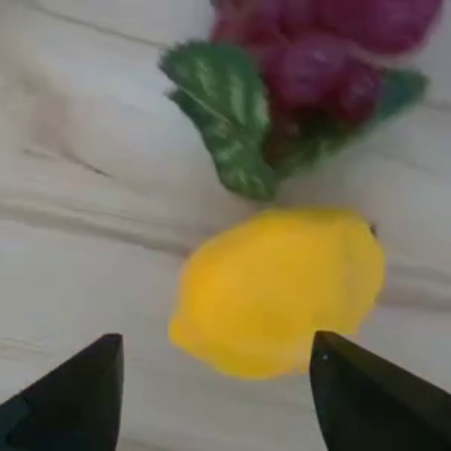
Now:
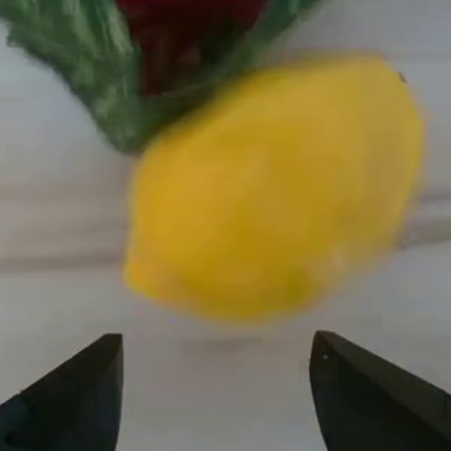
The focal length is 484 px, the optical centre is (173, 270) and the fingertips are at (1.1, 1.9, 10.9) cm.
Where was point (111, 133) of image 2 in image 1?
[223, 173]
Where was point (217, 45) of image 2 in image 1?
[314, 129]
